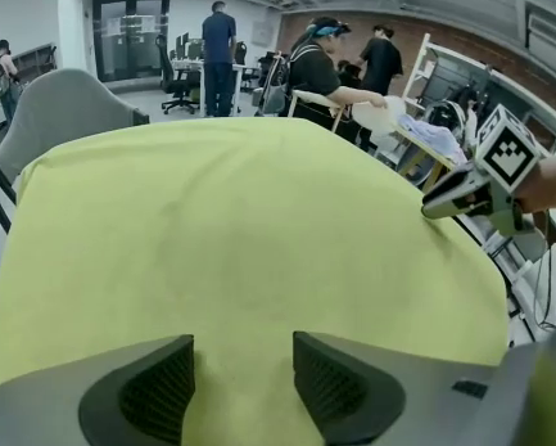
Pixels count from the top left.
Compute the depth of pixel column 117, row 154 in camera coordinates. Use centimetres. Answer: approx. 19.8 centimetres
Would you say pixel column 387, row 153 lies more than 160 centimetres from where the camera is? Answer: yep
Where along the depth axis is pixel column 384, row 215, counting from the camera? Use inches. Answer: approx. 9.7 inches
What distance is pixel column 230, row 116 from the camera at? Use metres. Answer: approx. 2.673 metres
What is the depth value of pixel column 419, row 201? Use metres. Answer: approx. 0.323 metres
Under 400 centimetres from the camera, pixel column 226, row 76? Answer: yep
